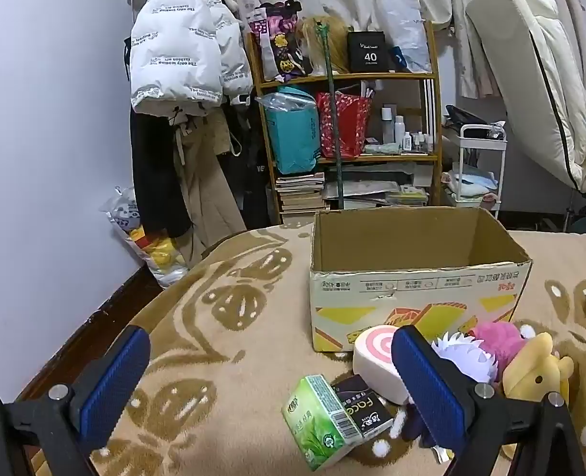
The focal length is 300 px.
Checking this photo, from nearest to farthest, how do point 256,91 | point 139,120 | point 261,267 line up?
point 261,267, point 139,120, point 256,91

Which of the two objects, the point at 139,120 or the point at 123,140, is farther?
the point at 123,140

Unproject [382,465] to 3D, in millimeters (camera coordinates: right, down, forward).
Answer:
(85, 201, 198)

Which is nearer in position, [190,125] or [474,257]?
[474,257]

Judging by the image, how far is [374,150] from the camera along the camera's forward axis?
111.2 centimetres

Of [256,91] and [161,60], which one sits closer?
[161,60]

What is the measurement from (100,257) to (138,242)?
7.23 inches

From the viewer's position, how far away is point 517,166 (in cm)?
117.1

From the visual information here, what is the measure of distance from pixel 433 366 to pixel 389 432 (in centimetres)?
21.6

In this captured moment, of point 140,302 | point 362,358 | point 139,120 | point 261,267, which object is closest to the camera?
point 362,358

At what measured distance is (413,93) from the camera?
115.6 centimetres

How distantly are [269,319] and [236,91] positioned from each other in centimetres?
83.7

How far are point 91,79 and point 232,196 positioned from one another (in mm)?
783

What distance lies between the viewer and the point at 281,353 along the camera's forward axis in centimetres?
33.0

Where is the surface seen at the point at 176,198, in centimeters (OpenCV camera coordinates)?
(-42.8, -14.7, 102.7)

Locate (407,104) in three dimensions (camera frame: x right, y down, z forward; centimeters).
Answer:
(53.1, -60.4, 118.8)

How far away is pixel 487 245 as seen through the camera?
34.3 centimetres

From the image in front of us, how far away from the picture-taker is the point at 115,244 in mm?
1073

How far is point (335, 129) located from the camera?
100.1 centimetres

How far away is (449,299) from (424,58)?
39.80 inches

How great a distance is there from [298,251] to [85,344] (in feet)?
3.101

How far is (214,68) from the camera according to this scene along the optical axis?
2.480ft

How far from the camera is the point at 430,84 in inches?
39.05
